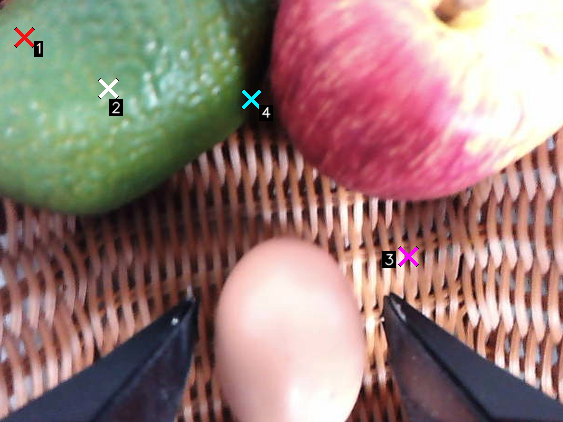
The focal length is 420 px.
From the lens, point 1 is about 82 millimeters away.
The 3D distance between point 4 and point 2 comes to 38 millimeters.
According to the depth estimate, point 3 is 147 millimeters from the camera.
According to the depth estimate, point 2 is 85 millimeters from the camera.
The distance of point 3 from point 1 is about 124 millimeters.
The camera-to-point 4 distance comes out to 113 millimeters.
